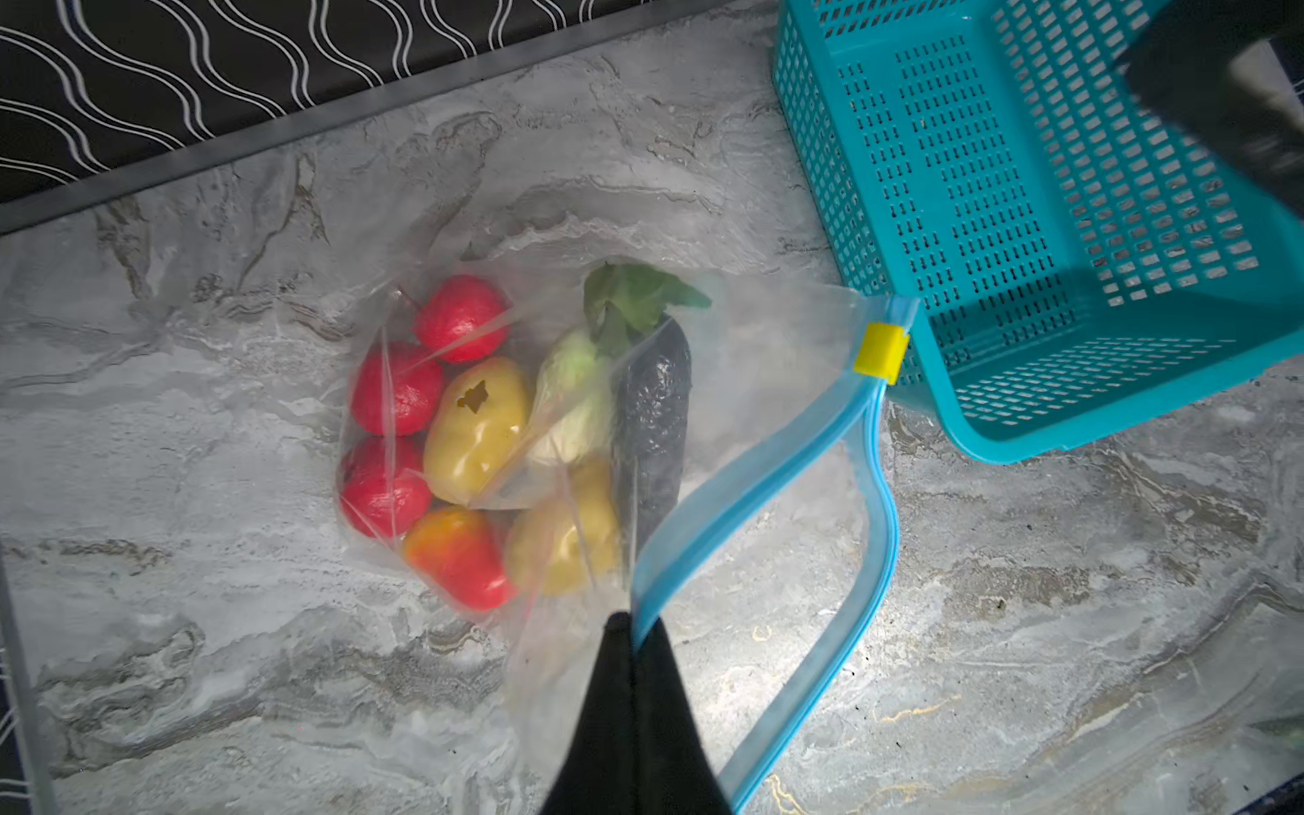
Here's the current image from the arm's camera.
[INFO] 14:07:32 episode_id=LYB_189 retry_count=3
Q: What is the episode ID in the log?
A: The episode ID is LYB_189.
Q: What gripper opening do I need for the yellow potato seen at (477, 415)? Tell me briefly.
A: Around 5.2 centimetres, I'd say.
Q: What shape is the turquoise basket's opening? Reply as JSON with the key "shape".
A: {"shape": "rectangular"}
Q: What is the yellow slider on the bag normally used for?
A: Opening and closing the bag
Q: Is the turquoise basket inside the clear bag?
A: No, the turquoise basket is outside the bag.
